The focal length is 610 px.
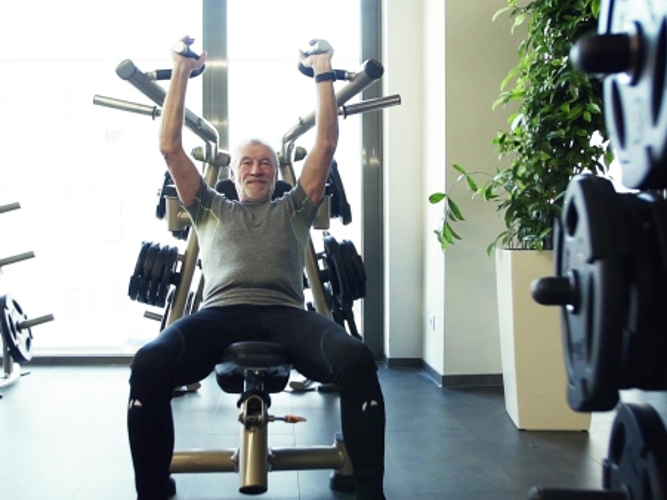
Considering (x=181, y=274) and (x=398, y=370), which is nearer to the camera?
(x=181, y=274)

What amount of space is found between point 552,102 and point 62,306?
2.81 meters

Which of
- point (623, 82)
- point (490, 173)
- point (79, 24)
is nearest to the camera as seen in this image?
point (623, 82)

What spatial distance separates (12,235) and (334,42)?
7.02 ft

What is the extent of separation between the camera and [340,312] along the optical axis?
7.82ft

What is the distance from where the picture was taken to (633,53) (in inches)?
26.3

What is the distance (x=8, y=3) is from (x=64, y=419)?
7.85 feet

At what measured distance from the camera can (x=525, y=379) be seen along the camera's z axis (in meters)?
2.23

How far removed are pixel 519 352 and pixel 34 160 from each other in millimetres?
2778

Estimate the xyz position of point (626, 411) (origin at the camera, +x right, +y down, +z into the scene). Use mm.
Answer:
(399, 221, 836)

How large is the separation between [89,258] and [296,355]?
228 cm

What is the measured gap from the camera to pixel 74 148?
3391mm

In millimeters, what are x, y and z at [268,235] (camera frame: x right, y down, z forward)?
(-203, -44, 1877)

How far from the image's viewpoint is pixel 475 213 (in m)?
2.76

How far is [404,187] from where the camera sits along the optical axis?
3232 millimetres

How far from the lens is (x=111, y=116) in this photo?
3392 millimetres

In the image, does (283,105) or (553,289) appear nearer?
(553,289)

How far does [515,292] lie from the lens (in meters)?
2.20

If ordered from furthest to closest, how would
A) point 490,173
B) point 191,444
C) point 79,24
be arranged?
point 79,24 → point 490,173 → point 191,444

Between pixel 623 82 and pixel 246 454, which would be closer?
pixel 623 82

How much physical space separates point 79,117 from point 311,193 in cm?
208

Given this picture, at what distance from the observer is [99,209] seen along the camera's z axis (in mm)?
3422

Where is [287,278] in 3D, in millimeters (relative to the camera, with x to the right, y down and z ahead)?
(-141, 88, 1847)
